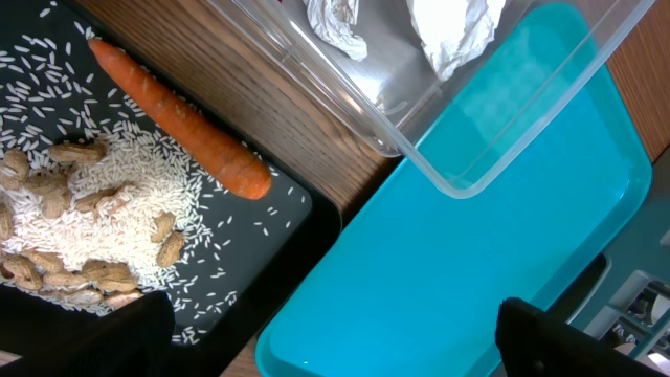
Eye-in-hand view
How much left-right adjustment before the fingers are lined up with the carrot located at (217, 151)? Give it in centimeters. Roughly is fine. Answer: 7 centimeters left
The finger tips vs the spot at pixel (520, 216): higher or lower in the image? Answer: lower
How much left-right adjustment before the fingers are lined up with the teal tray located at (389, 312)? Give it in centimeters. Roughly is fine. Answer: 5 centimeters right
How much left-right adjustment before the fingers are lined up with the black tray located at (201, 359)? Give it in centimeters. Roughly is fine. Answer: 11 centimeters left
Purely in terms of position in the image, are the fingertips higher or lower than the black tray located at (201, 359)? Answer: higher
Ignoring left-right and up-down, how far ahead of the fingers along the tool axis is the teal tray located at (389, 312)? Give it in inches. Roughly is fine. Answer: 7 inches
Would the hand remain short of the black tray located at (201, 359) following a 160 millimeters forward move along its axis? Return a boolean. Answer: false
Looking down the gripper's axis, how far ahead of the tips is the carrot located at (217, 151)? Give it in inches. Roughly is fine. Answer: 5 inches
